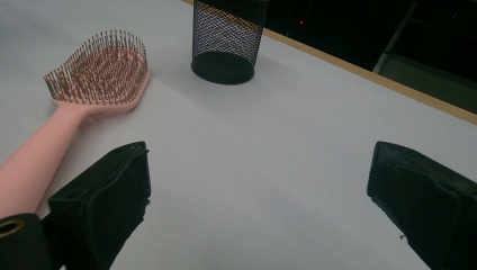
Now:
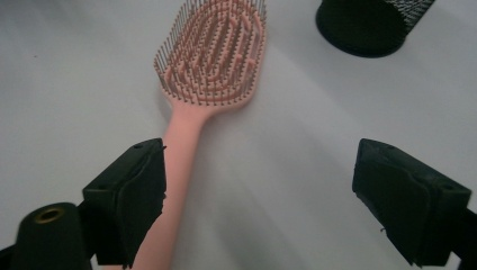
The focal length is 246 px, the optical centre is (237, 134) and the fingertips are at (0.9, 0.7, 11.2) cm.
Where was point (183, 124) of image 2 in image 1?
[65, 116]
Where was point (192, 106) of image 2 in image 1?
[76, 104]
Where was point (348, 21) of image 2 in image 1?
[212, 65]
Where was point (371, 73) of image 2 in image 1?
[231, 93]
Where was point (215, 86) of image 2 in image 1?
[100, 95]
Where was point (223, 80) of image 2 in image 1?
[110, 93]
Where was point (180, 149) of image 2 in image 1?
[56, 134]
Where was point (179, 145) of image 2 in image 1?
[55, 132]
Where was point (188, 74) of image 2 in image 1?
[78, 92]
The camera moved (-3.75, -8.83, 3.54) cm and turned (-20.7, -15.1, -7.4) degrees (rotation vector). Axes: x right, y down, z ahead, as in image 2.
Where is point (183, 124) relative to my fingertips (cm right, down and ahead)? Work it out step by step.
In image 1: (65, 116)
Lens distortion: small
With the camera's turn undone = (65, 116) rotated by (20.7, 15.1, 7.4) degrees = (145, 11)
Parallax in y = 11 - 124 = -113 px
Pixels from centre = 11 - 134 = -123 px
Depth = (focal length * move down - pixels from centre * move ahead) / parallax = (246 * (-8.83) - (-123) * 3.54) / (-113) = (-2172.18 - (-435.42)) / (-113) = -1736.76 / (-113) = 15.4 cm
Right of the camera = (x - centre x) * depth / focal length = (183 - 237) * 15.4 / 246 = -3.4 cm
Down from the camera = (y - centre y) * depth / focal length = (124 - 134) * 15.4 / 246 = -0.6 cm
Offset = (right, down, depth) - fingertips = (-3.4, -0.6, 15.4) - (0.9, 0.7, 11.2) = (-4.3, -1.3, 4.2) cm
Between the fingers? no
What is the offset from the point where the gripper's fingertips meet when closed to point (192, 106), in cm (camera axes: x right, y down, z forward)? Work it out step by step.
In image 1: (76, 104)
Lens distortion: small
With the camera's turn undone = (76, 104) rotated by (20.7, 15.1, 7.4) degrees = (154, -2)
Parallax in y = -2 - 106 = -108 px
Pixels from centre = -2 - 134 = -136 px
Depth = (focal length * move down - pixels from centre * move ahead) / parallax = (246 * (-8.83) - (-136) * 3.54) / (-108) = (-2172.18 - (-481.44)) / (-108) = -1690.74 / (-108) = 15.7 cm
Right of the camera = (x - centre x) * depth / focal length = (192 - 237) * 15.7 / 246 = -2.9 cm
Down from the camera = (y - centre y) * depth / focal length = (106 - 134) * 15.7 / 246 = -1.8 cm
Offset = (right, down, depth) - fingertips = (-2.9, -1.8, 15.7) - (0.9, 0.7, 11.2) = (-3.8, -2.5, 4.5) cm
Between the fingers? no
